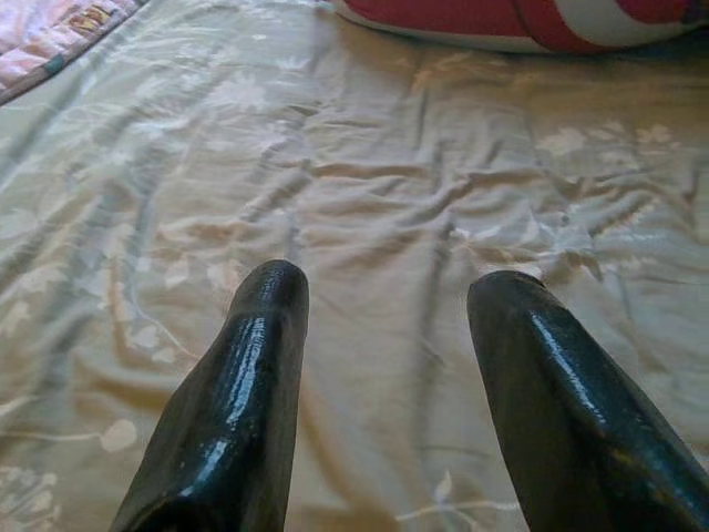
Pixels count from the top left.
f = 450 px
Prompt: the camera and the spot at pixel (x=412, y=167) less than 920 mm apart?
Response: yes

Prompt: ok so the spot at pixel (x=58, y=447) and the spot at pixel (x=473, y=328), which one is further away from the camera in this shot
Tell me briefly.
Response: The spot at pixel (x=58, y=447), I'd say.

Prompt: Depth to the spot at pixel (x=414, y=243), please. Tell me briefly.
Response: Looks like 405 mm.

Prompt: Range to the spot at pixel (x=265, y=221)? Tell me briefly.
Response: Depth: 413 mm.

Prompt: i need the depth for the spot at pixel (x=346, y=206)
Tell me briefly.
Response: 434 mm or so.

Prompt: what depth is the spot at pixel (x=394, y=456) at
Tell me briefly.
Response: I'd estimate 279 mm.

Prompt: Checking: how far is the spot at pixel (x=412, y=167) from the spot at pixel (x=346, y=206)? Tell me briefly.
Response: roughly 100 mm

